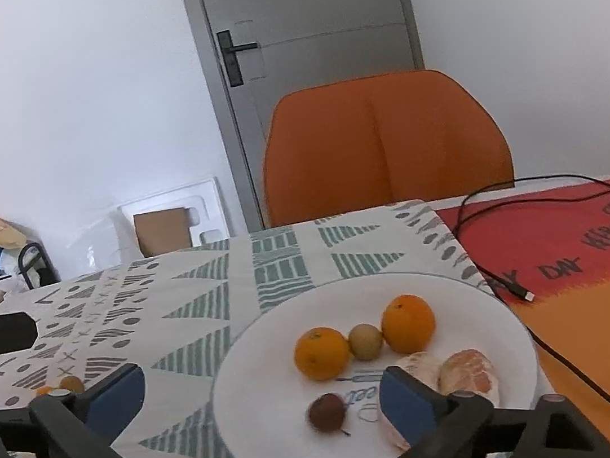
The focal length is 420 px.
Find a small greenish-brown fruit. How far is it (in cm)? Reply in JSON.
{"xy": [364, 340], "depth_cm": 28.8}
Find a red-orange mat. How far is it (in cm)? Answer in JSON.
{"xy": [597, 247], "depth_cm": 34.1}
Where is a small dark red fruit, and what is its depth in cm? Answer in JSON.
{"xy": [327, 412], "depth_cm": 24.5}
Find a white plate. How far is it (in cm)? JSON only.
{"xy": [461, 299], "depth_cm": 28.2}
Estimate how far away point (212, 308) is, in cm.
42.2
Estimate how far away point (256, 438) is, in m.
0.23
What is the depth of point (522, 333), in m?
0.23
